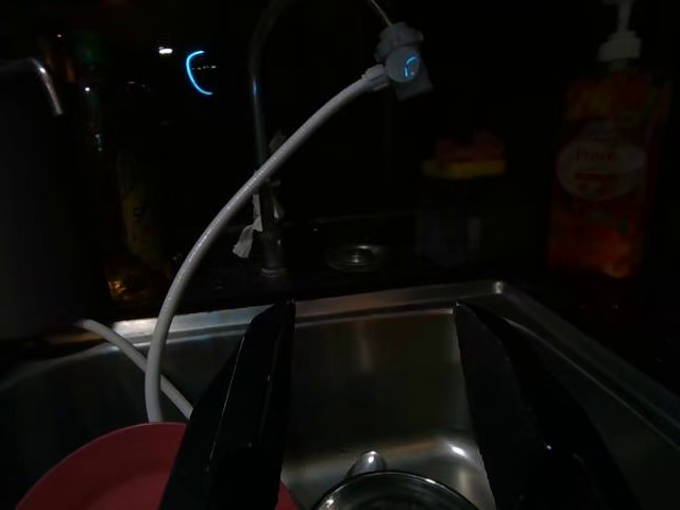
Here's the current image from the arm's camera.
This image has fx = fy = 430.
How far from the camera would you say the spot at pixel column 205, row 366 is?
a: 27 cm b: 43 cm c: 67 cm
b: 43 cm
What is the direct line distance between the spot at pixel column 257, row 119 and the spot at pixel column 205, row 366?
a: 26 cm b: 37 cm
a: 26 cm
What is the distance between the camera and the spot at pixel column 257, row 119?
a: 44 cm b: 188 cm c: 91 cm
a: 44 cm
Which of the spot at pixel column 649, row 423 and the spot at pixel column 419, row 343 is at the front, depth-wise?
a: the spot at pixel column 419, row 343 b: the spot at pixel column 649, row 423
b: the spot at pixel column 649, row 423
